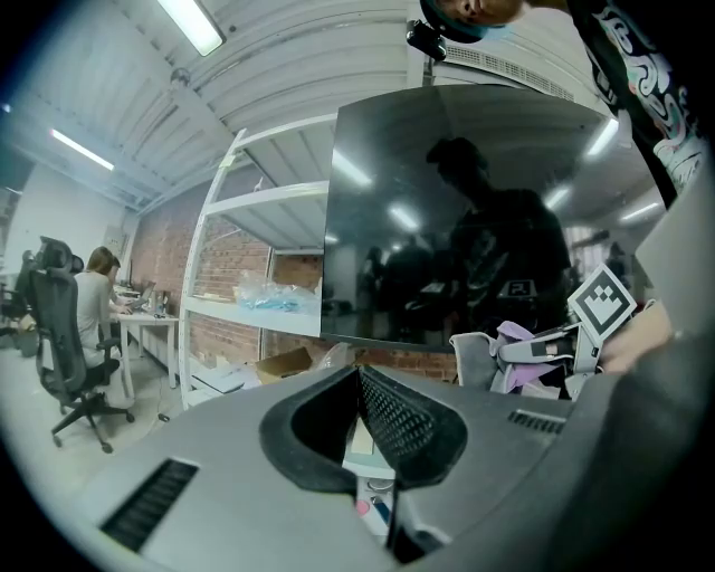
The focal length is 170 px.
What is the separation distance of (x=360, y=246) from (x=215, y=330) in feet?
5.542

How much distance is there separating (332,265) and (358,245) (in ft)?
0.241

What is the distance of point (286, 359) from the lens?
0.641 metres

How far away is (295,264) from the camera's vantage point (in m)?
1.229

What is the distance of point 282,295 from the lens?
0.536m

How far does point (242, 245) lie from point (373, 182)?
1444mm

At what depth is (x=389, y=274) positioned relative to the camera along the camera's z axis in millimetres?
332

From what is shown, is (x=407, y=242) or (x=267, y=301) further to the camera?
(x=267, y=301)

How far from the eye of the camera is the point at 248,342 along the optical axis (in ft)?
3.918

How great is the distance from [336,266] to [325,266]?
0.028 m

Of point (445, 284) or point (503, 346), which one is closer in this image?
point (503, 346)

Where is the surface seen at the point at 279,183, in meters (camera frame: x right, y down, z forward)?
(-0.551, -0.717, 1.059)

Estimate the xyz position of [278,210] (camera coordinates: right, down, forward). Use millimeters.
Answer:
(-336, -314, 665)

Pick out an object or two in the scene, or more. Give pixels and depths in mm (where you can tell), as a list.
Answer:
- screen (470, 225): 285 mm
- cloth (516, 334)

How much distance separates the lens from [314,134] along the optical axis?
0.679 meters

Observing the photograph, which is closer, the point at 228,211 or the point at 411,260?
the point at 411,260

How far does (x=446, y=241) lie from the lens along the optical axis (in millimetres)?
299

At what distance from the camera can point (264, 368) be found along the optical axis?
518 millimetres
